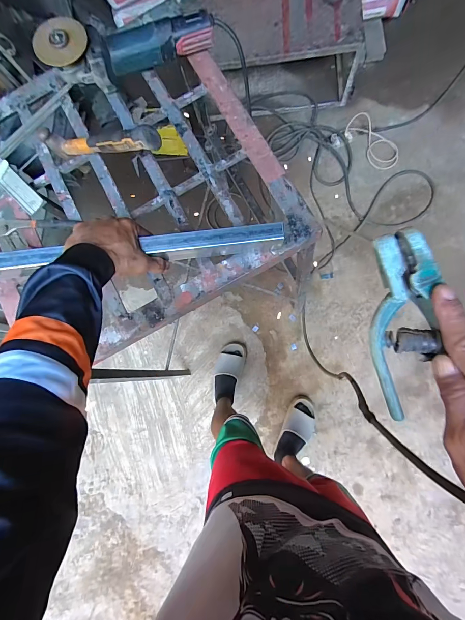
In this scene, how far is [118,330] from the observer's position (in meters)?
0.513

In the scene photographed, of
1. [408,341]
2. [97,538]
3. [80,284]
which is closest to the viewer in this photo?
[408,341]

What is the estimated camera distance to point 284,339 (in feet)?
4.337

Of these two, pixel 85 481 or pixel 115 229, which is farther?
pixel 85 481

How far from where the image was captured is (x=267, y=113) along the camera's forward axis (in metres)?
1.444

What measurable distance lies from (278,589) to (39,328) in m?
0.318

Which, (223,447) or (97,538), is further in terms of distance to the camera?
(97,538)

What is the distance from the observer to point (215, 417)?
3.272ft

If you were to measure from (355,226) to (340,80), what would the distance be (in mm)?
707

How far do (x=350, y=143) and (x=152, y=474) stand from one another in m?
1.646

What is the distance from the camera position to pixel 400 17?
1.413 metres

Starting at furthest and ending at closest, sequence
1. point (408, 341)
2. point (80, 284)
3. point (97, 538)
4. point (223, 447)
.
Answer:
1. point (97, 538)
2. point (223, 447)
3. point (80, 284)
4. point (408, 341)

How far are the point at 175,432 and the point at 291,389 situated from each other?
20.56 inches

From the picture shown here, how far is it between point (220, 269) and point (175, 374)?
2.603 feet

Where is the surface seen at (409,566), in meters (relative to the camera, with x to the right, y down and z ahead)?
(0.687, 0.997, 1.198)

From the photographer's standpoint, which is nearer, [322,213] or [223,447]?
[223,447]

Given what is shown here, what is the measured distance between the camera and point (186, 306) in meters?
0.509

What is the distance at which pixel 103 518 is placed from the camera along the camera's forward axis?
1.289 m

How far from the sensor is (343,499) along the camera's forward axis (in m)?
0.631

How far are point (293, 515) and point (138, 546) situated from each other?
1.149 meters

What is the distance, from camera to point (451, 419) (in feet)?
0.724

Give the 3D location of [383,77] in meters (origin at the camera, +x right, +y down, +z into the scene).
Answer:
(0.682, -1.052, 1.427)

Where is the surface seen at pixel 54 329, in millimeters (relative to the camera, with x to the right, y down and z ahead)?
(-172, 19, 303)
